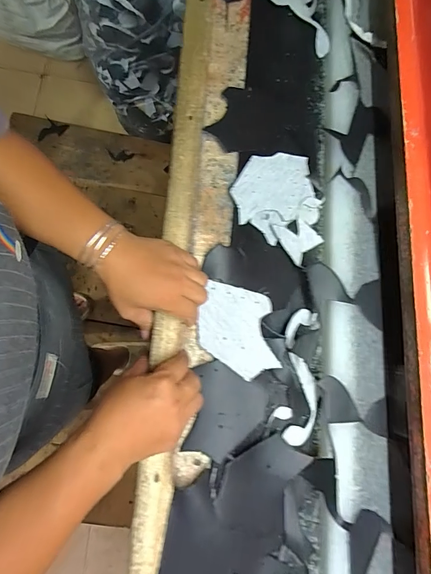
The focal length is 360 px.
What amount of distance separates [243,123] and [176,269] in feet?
0.860

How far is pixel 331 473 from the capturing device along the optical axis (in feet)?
1.535

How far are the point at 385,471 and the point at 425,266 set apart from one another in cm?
25.0

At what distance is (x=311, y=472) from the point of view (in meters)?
0.479

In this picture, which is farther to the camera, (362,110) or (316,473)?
(362,110)

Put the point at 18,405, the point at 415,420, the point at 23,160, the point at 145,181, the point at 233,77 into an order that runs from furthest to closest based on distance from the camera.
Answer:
the point at 145,181
the point at 233,77
the point at 415,420
the point at 23,160
the point at 18,405

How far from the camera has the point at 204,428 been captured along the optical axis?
1.497ft

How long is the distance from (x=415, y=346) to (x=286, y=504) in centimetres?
24.4

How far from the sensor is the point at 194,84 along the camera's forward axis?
0.453 meters

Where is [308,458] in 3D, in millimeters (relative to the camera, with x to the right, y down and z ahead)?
(111, 203, 485)

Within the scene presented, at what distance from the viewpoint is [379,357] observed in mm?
494

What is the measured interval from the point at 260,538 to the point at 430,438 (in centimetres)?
22.4

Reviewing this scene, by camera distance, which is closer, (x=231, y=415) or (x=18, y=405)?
(x=18, y=405)

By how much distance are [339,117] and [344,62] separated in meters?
0.108

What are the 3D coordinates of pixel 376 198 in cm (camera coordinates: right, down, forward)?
(22.6, -13.0, 51.1)

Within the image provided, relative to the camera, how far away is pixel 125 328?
1.300 m

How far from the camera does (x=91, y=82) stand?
1.393 metres

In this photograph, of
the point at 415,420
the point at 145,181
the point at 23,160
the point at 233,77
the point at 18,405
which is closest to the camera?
the point at 18,405

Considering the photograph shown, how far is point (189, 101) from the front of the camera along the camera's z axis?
44.8 cm

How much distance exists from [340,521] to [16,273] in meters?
0.441

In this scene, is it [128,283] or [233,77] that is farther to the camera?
[233,77]

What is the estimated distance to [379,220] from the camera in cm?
50.6

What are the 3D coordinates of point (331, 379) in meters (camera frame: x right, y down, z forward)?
(0.141, 0.108, 0.480)
